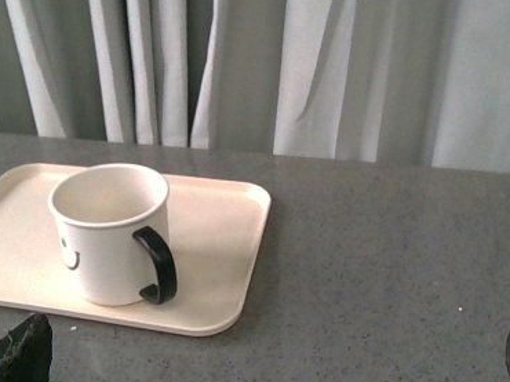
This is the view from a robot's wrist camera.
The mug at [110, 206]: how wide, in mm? Maybe 82 mm.
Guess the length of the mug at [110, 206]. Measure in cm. About 12.1 cm, I think.
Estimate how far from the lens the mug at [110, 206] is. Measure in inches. I'd estimate 19.1 in.
